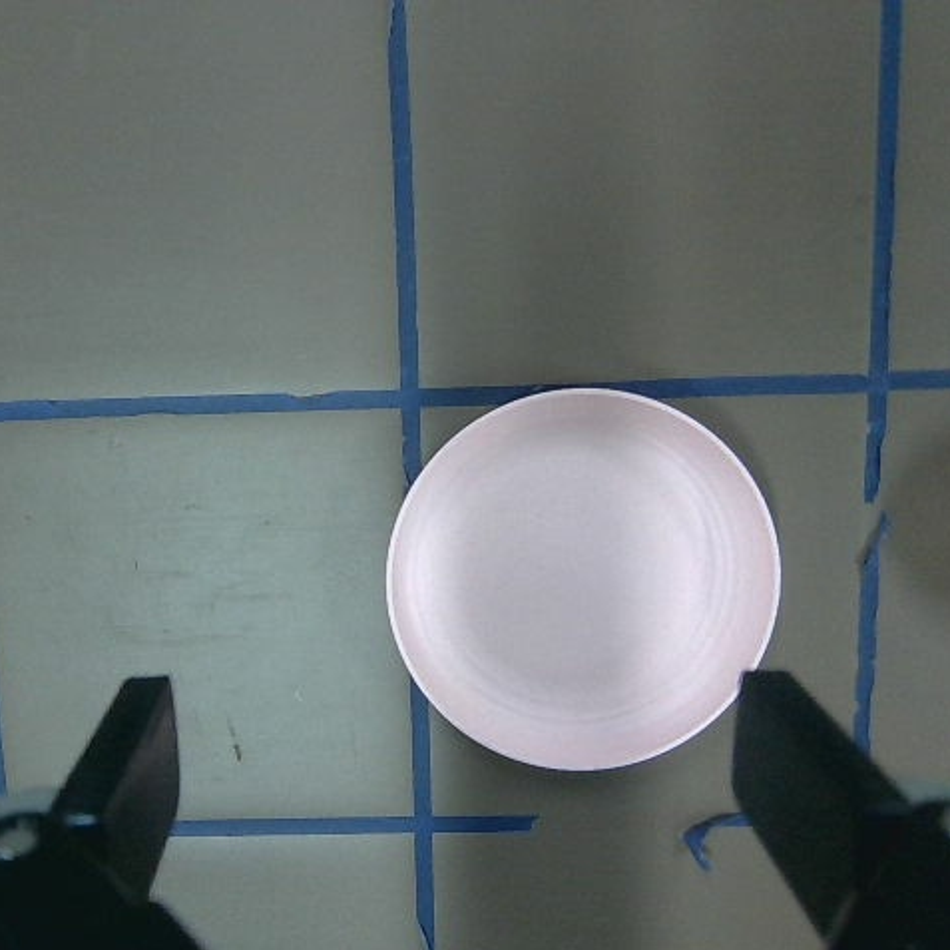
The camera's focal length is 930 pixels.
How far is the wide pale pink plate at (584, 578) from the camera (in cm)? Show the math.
Actual size ≈ 19.9 cm
Edges: (474, 739), (689, 418)
Size in pixels = √((689 - 474)² + (739 - 418)²) = 386 px
Distance from the camera = focal length × actual size / size in pixels = 930 × 19.9 / 386 = 47.9 cm
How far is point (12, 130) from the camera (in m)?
0.473
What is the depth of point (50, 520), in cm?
50.3
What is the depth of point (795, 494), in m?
0.489
